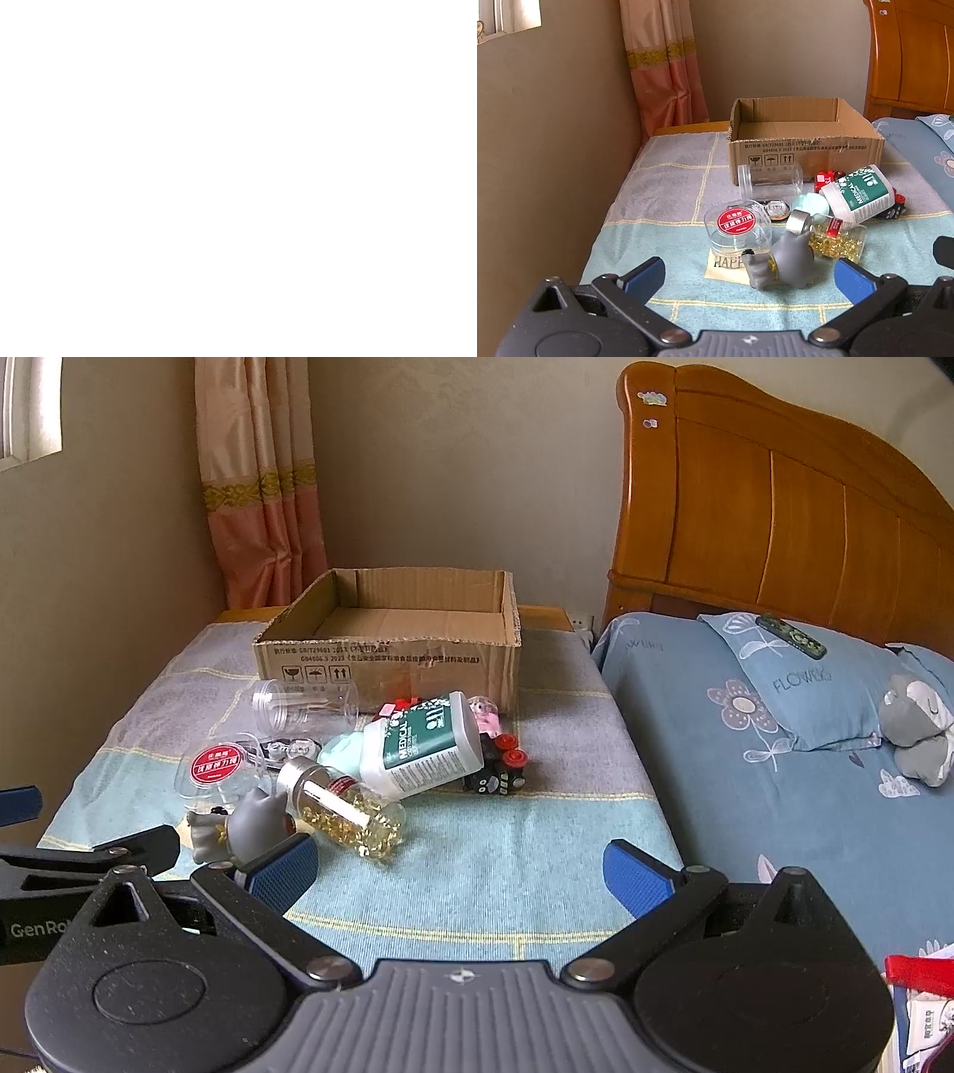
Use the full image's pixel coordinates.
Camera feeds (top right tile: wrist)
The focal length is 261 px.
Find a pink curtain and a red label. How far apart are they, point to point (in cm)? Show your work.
Pink curtain: pixel (662, 55), depth ≈ 67.5 cm
Red label: pixel (736, 228), depth ≈ 28.4 cm
Difference across the image ≈ 53.4 cm
Depth difference = 67.5 − 28.4 = 39.1 cm
Straight-line distance = √(difference across the image² + depth difference²) = √(53.4² + 39.1²) = 66.2 cm
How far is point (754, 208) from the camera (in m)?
0.315
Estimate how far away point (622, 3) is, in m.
0.546
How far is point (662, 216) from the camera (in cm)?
35.8
